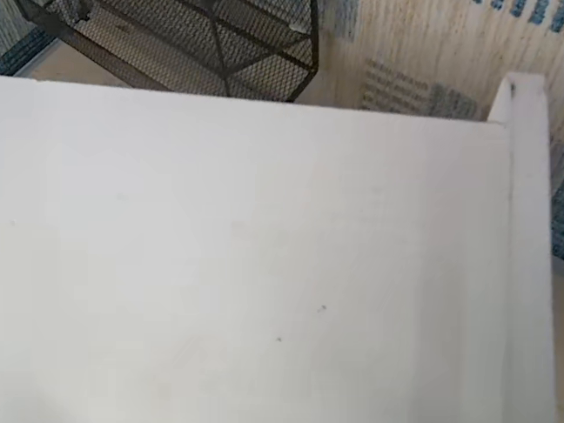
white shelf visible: Yes.
